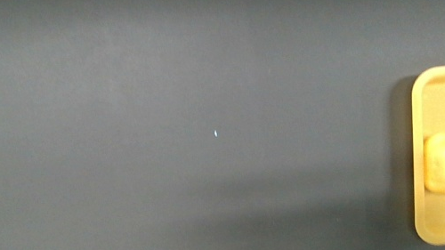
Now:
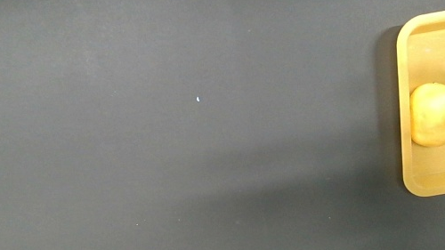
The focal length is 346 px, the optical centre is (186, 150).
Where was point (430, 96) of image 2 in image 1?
[444, 145]
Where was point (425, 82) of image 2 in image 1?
[439, 131]
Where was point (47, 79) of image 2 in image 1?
[71, 104]
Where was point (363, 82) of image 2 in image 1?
[377, 127]
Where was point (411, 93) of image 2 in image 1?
[425, 141]
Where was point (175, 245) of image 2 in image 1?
out of view
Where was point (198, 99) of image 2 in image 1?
[215, 133]
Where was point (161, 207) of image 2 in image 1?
[172, 237]
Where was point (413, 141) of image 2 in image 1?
[426, 187]
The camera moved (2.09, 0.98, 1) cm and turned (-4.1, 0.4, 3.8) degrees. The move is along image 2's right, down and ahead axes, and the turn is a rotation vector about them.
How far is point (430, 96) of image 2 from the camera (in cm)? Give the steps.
In image 1: (444, 145)
Lens distortion: small
Corrected for the turn = (444, 145) rotated by (4.1, -0.4, -3.8) degrees = (440, 103)
Shift in x = 440 - 430 = 10 px
Pixels from centre = 440 - 186 = 254 px
Depth = (focal length * move right - pixels from centre * move ahead) / shift = (346 * 2.09 - 254 * 1) / 10 = (723.14 - 254) / 10 = 469.14 / 10 = 46.9 cm
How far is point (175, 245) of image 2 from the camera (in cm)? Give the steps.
In image 1: out of view, so can't triangulate
Depth: about 55.6 cm
